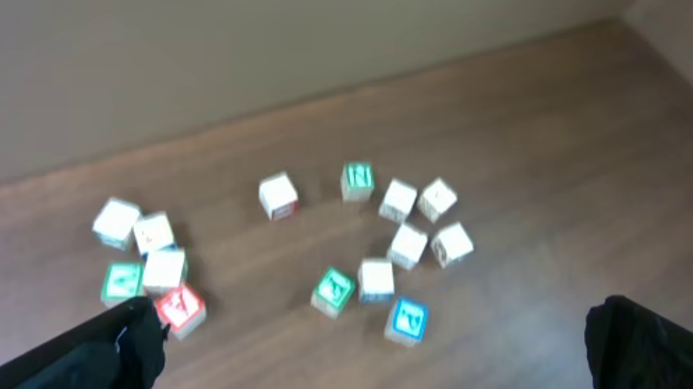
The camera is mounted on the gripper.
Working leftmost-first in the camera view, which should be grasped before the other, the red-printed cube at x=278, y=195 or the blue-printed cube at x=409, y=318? The red-printed cube.
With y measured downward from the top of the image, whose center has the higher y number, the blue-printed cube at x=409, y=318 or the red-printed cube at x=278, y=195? The blue-printed cube.
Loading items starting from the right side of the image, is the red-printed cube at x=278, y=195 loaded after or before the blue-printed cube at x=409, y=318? After.
